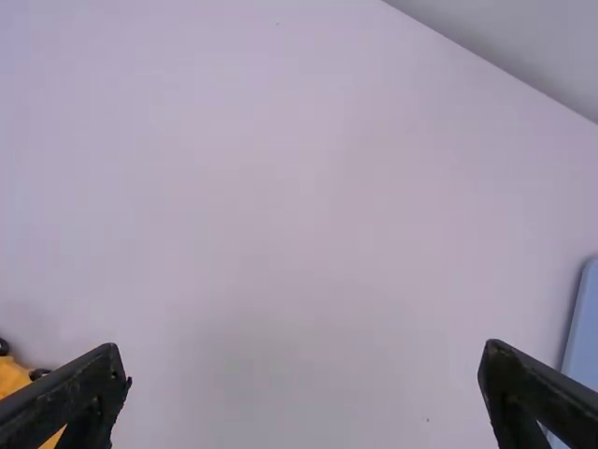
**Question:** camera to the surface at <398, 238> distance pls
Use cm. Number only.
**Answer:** 30.6

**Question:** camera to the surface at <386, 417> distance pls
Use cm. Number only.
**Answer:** 26.8

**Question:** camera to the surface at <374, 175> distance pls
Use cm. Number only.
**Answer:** 31.7

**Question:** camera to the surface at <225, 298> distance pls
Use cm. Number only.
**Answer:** 26.8

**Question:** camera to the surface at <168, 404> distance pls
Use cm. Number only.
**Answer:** 24.4

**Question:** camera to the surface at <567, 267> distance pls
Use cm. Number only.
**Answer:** 33.1

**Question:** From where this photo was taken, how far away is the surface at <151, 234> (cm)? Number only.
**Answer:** 26.9

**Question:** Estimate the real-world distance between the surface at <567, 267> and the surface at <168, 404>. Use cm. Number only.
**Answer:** 35.3

